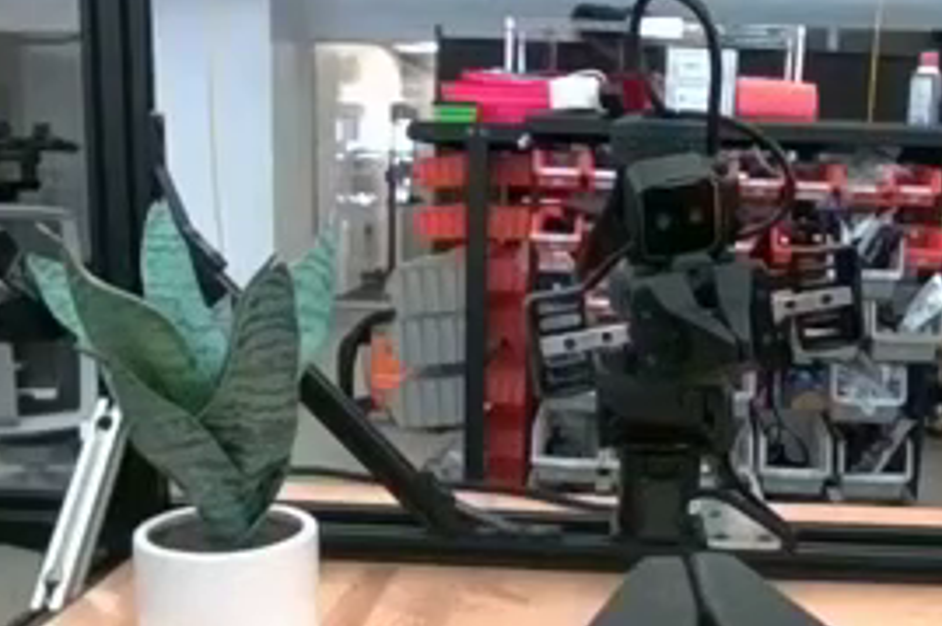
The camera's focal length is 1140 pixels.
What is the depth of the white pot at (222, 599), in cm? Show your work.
True size ≈ 9.4 cm
Opposite edges: (134, 599), (316, 599)
Size in the image = 316 − 134 = 182 px
Depth = focal length × true size / size in the image = 1140 × 9.4 / 182 = 58.9 cm
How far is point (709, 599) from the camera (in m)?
0.094
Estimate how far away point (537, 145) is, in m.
2.754
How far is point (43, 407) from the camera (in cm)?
329.6
